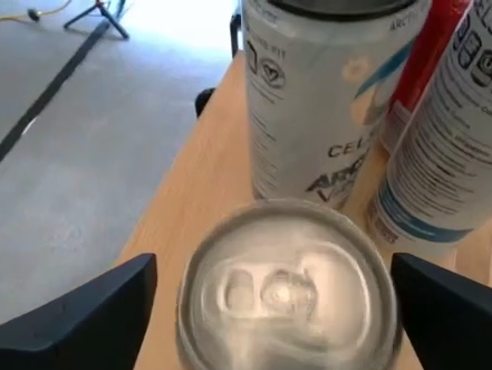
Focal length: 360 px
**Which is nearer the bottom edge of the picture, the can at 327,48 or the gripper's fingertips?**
the gripper's fingertips

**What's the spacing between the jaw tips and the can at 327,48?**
~0.064 metres

